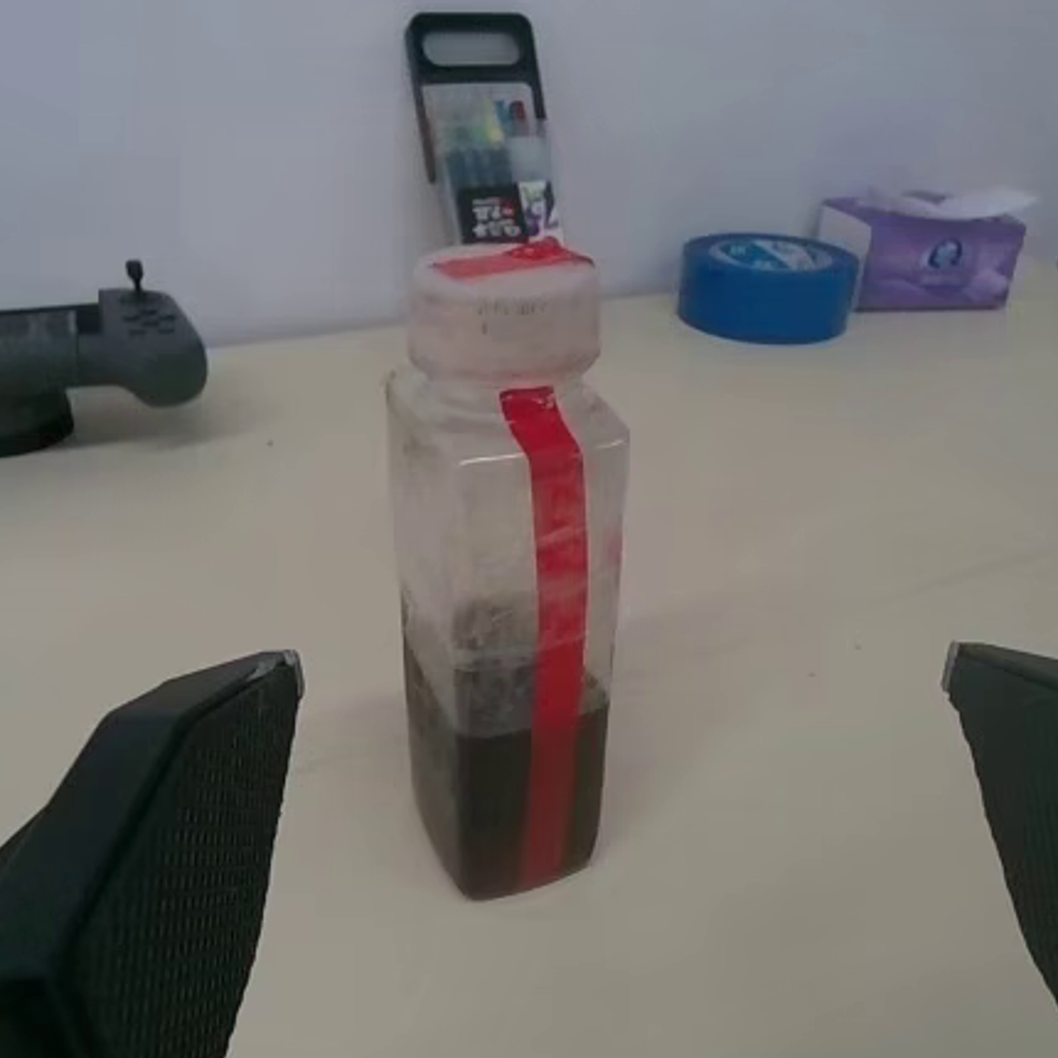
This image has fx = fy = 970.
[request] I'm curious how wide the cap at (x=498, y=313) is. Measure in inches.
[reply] Probably around 1.4 inches.
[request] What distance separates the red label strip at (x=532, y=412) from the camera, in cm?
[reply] I'd say 19.2 centimetres.
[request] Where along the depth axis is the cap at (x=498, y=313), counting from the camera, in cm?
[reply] It's 18.2 centimetres away.
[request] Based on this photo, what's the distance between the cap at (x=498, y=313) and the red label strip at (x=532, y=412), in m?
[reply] roughly 0.020 metres
